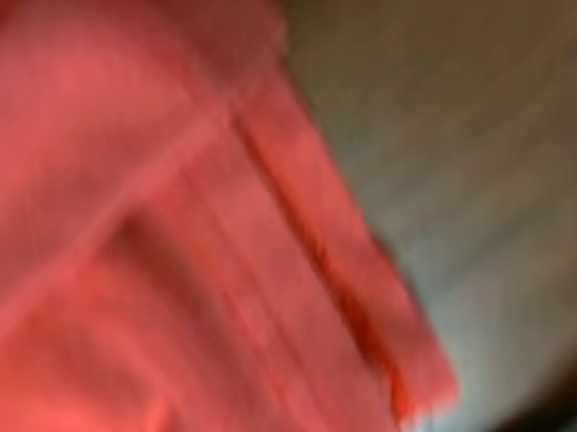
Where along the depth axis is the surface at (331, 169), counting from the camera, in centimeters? Depth: 14.6 cm.
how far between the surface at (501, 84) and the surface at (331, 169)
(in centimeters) approx 3.6 cm
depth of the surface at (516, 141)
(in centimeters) Its depth is about 15.2 cm.
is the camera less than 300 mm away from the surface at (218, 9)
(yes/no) Yes
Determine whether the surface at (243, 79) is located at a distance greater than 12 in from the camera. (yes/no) No
